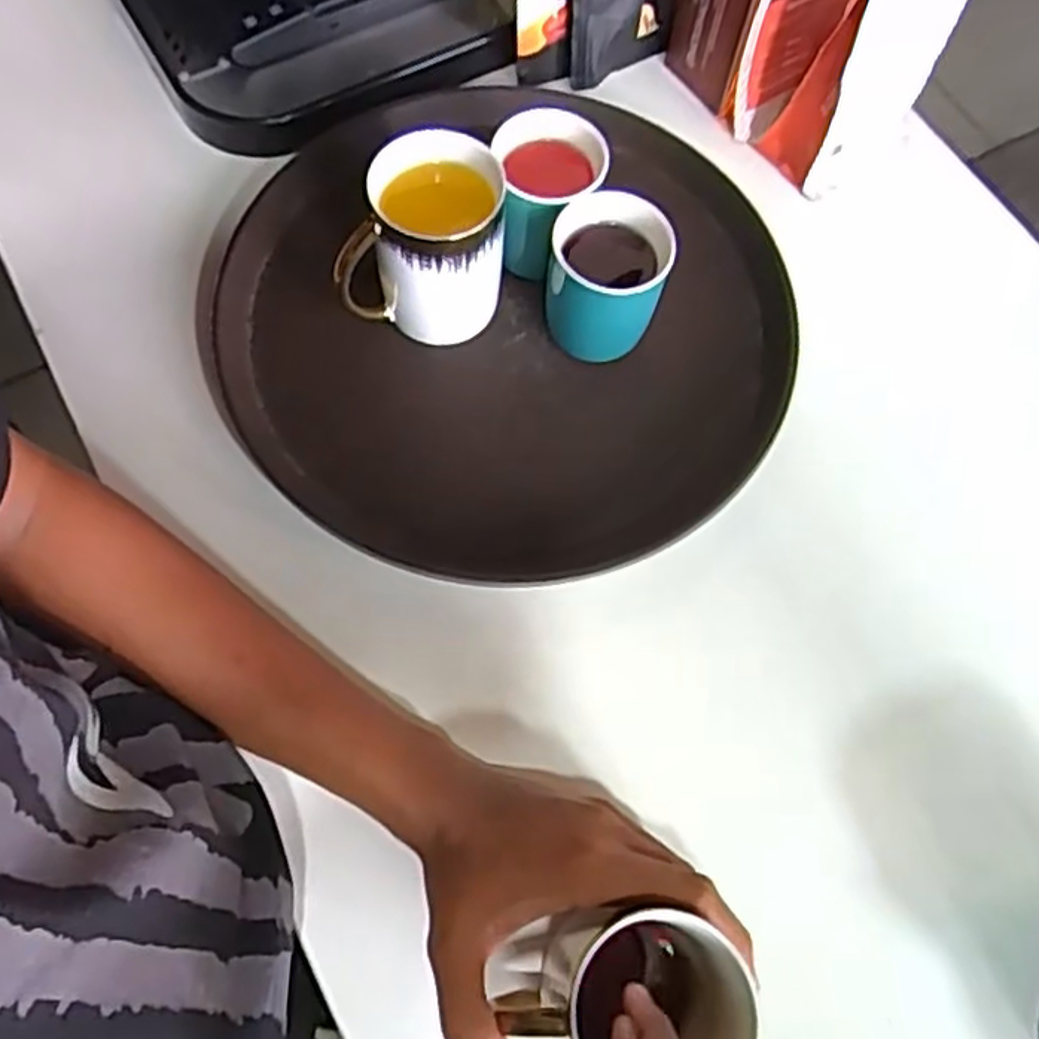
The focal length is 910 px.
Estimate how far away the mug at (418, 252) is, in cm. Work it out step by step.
Endpoints: (432, 129), (433, 348)
Real size ≈ 12.5 cm
Size in the image = √((433 − 432)² + (348 − 129)²) = 219 px
Depth = focal length × real size ÷ size in the image = 910 × 12.5 ÷ 219 = 51.9 cm
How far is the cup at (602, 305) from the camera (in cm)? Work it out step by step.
Endpoints: (611, 189), (611, 362)
Real size ≈ 9.9 cm
Size in the image = 362 − 189 = 173 px
Depth = focal length × real size ÷ size in the image = 910 × 9.9 ÷ 173 = 52.1 cm
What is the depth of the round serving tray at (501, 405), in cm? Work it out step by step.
Endpoints: (201, 336), (797, 336)
Real size ≈ 36.4 cm
Size in the image = 797 − 201 = 596 px
Depth = focal length × real size ÷ size in the image = 910 × 36.4 ÷ 596 = 55.6 cm
